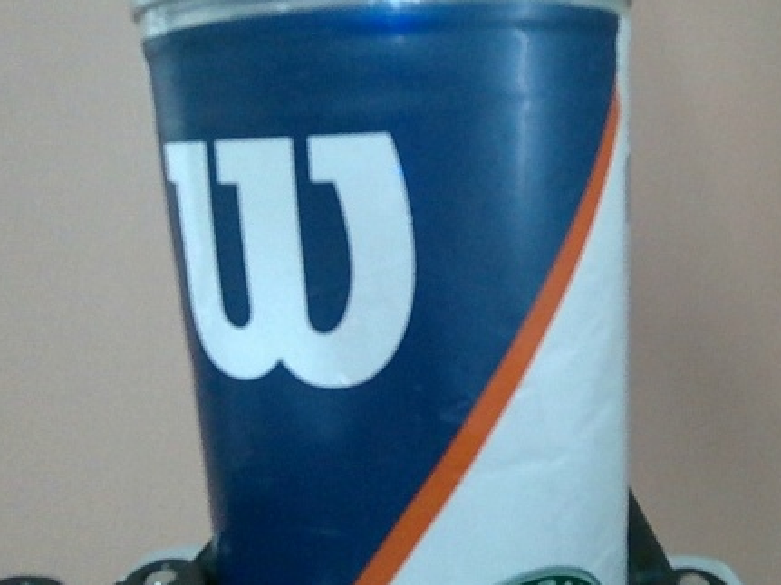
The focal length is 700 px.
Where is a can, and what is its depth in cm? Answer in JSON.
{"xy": [390, 120], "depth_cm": 7.8}
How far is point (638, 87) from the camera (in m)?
0.438
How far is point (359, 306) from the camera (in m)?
0.084
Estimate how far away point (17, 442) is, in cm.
33.5
